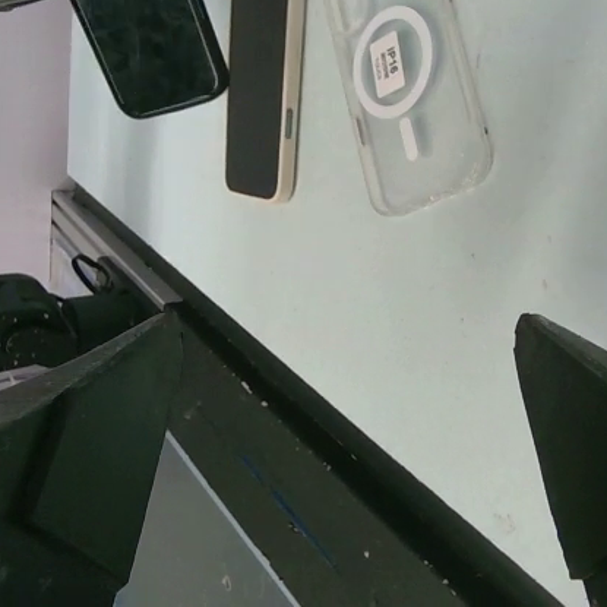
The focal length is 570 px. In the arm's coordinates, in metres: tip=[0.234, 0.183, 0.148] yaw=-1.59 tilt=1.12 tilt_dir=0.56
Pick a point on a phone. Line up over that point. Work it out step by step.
Phone: pixel (266, 15)
Spot straight below the gripper: (588, 291)
Gap right in the image ≈ -0.204 m
Gap up in the image ≈ 0.167 m
Image right, in the arm's axes = (cos(yaw), sin(yaw)) = (cos(-1.59), sin(-1.59)) = (-0.019, -1.000)
Image up, in the arm's axes = (-sin(yaw), cos(yaw)) = (1.000, -0.019)
Move = gap right × image right + gap up × image up = -0.204 × (-0.019, -1.000) + 0.167 × (1.000, -0.019) = (0.171, 0.201) m
Target = tip + move = (0.234, 0.183) + (0.171, 0.201) = (0.405, 0.384) m
Length of the move = √(0.171² + 0.201²) = 0.264 m
Already lined up (within 0.02 m)? 0.264 ≥ 0.02, so no
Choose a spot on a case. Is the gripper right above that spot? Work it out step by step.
Case: pixel (420, 127)
Spot straight below the gripper: (588, 291)
Gap right in the image ≈ -0.083 m
Gap up in the image ≈ 0.078 m
Image right, in the arm's axes = (cos(yaw), sin(yaw)) = (cos(-1.59), sin(-1.59)) = (-0.019, -1.000)
Image up, in the arm's axes = (-sin(yaw), cos(yaw)) = (1.000, -0.019)
Move = gap right × image right + gap up × image up = -0.083 × (-0.019, -1.000) + 0.078 × (1.000, -0.019) = (0.080, 0.082) m
Target = tip + move = (0.234, 0.183) + (0.080, 0.082) = (0.314, 0.265) m
Length of the move = √(0.080² + 0.082²) = 0.115 m
Lined up (within 0.02 m)? 0.115 ≥ 0.02, so no
